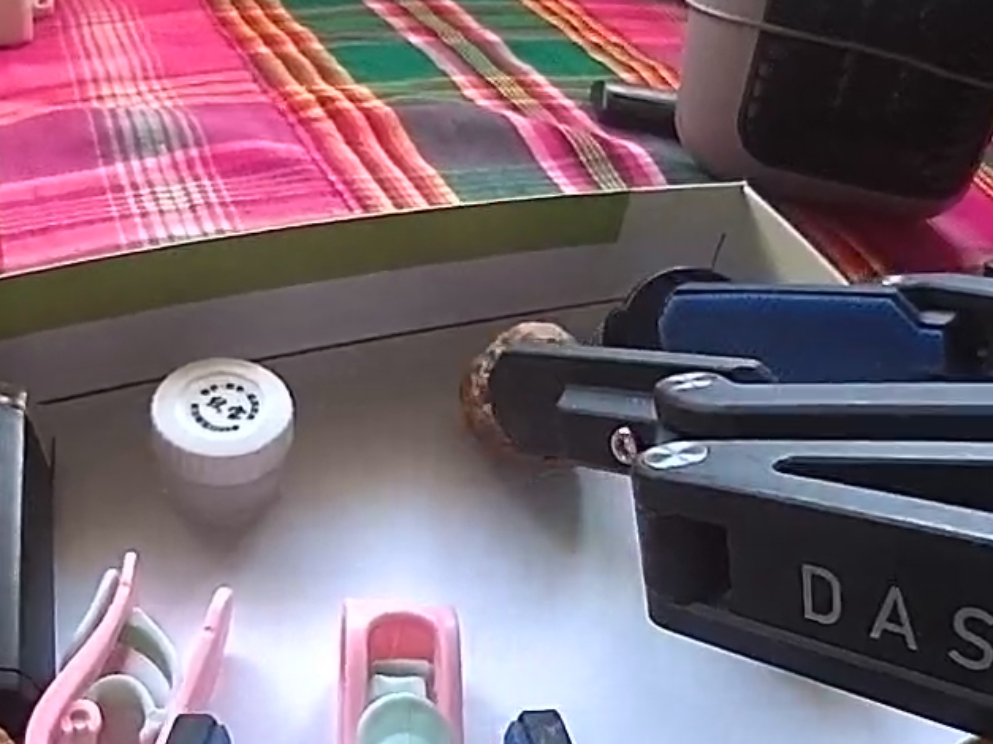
After rotating the image 180 degrees, would the white cap @ 217,412 be shown higher than the pink clip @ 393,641? Answer in JSON. Answer: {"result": "no"}
If x runs from the photo's left edge rightward, is the white cap @ 217,412's x minus the pink clip's x negative? Answer in JSON. Answer: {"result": "yes"}
Cropping steadily from the right border, which object starts losing pixels first: the white cap @ 217,412 or the pink clip? Answer in JSON. Answer: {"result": "the pink clip"}
If the photo were flipped upside down, which of the white cap @ 217,412 or the pink clip would end up nearer the bottom edge? Answer in JSON. Answer: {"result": "the white cap"}
